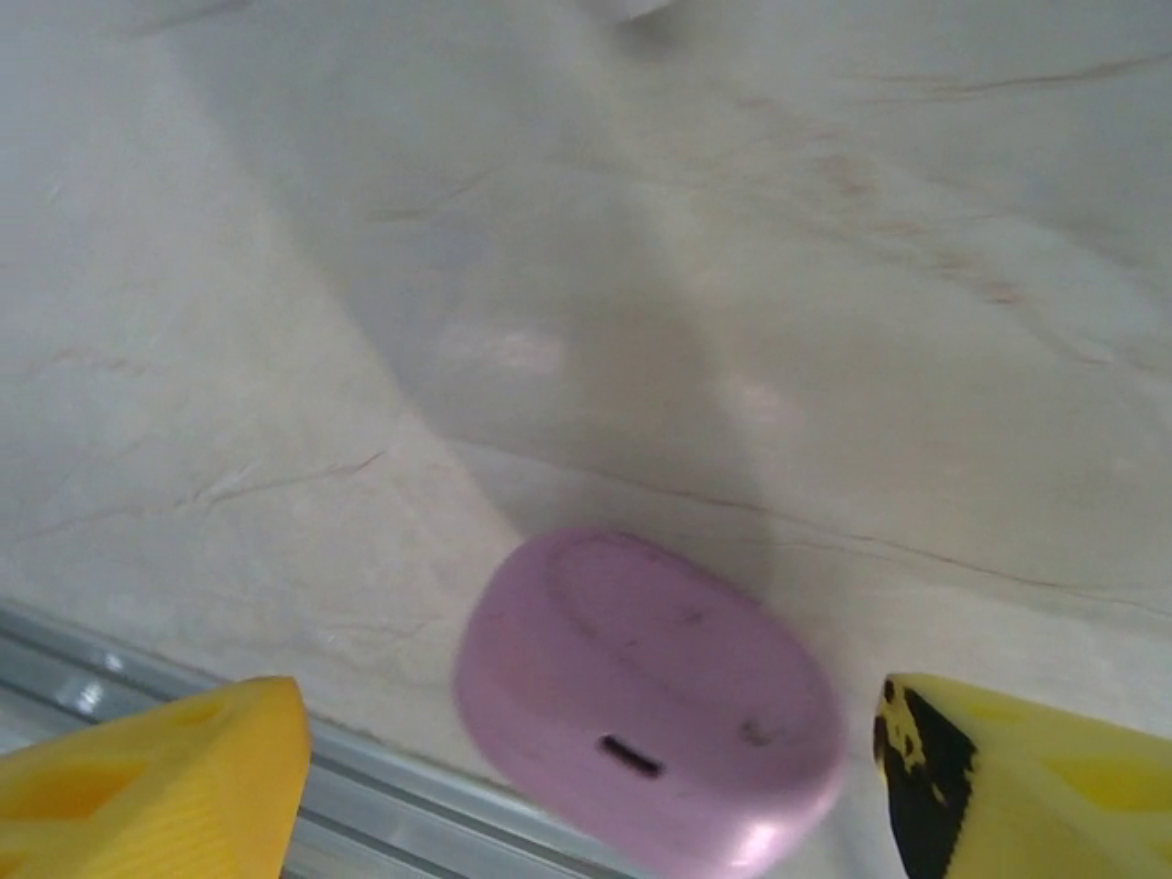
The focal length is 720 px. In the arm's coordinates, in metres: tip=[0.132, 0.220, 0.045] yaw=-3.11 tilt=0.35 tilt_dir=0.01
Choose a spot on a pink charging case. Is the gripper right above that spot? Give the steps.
Pink charging case: at (636, 696)
Where the gripper would land: (632, 619)
Error right in the image ≈ 0.004 m
Error up in the image ≈ -0.006 m
Image right, in the arm's axes = (cos(yaw), sin(yaw)) = (cos(-3.11), sin(-3.11)) = (-1.000, -0.032)
Image up, in the arm's axes = (-sin(yaw), cos(yaw)) = (0.032, -1.000)
Move = error right × image right + error up × image up = 0.004 × (-1.000, -0.032) + (-0.006) × (0.032, -1.000) = (-0.004, 0.006) m
Goal = tip + move = (0.132, 0.220) + (-0.004, 0.006) = (0.128, 0.226) m
Distance to move = √((-0.004)² + 0.006²) = 0.007 m
Lined up (within 0.02 m)? 0.007 < 0.02, so yes
